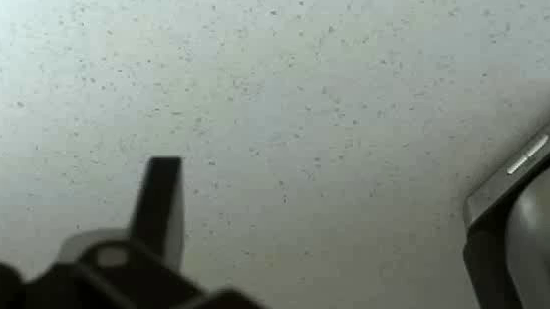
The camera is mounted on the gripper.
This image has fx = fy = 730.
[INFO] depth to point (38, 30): 50.1 centimeters
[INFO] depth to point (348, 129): 53.3 centimeters
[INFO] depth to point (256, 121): 53.7 centimeters
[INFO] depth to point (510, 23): 46.5 centimeters
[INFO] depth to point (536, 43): 47.3 centimeters
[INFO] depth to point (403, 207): 58.1 centimeters
